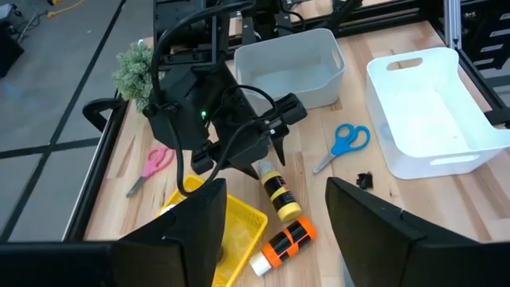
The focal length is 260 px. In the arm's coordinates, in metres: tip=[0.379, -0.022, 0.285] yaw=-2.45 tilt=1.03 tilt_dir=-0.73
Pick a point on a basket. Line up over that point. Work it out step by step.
Basket: at (245, 219)
Going straight down, the gripper lands: below the picture
Gap right in the picture ≈ -0.099 m
Gap up in the picture ≈ 0.104 m
Picture right, in the arm's axes = (cos(yaw), sin(yaw)) = (cos(-2.45), sin(-2.45)) = (-0.770, -0.638)
Picture up, in the arm's axes = (-sin(yaw), cos(yaw)) = (0.638, -0.770)
Move = gap right × picture right + gap up × picture up = -0.099 × (-0.770, -0.638) + 0.104 × (0.638, -0.770) = (0.143, -0.017) m
New position = tip + move = (0.379, -0.022) + (0.143, -0.017) = (0.522, -0.039) m
Length of the move = √(0.143² + (-0.017)²) = 0.144 m
Lined up to begin with (within 0.02 m)? 0.144 ≥ 0.02, so no
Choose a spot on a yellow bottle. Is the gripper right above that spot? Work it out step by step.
Yellow bottle: at (288, 207)
Going straight down, the gripper lands: below the picture
Gap right in the picture ≈ -0.027 m
Gap up in the picture ≈ 0.103 m
Picture right, in the arm's axes = (cos(yaw), sin(yaw)) = (cos(-2.45), sin(-2.45)) = (-0.770, -0.638)
Picture up, in the arm's axes = (-sin(yaw), cos(yaw)) = (0.638, -0.770)
Move = gap right × picture right + gap up × picture up = -0.027 × (-0.770, -0.638) + 0.103 × (0.638, -0.770) = (0.087, -0.062) m
New position = tip + move = (0.379, -0.022) + (0.087, -0.062) = (0.466, -0.084) m
Length of the move = √(0.087² + (-0.062)²) = 0.107 m
Lined up (within 0.02 m)? 0.107 ≥ 0.02, so no
